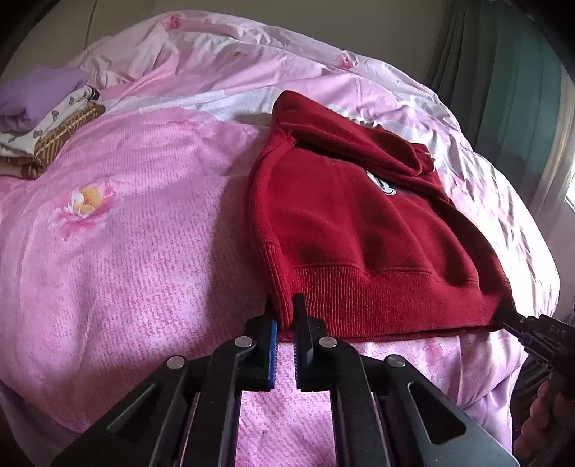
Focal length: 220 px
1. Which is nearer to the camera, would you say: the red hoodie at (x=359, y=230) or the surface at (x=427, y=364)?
The surface at (x=427, y=364)
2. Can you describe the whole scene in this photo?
A red garment with ribbed edging lies folded on a bed with a pink floral cover, and black gripper parts reach in from the bottom. A small stack of folded fabrics sits at the left. A dark green curtain hangs at the right, and part of a hand shows near the lower right edge.
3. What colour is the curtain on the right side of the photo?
The curtain is dark green.
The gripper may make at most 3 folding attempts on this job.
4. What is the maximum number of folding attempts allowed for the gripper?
At most 3 folding attempts are allowed.
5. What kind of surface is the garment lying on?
It is lying on a bed with a floral cover.
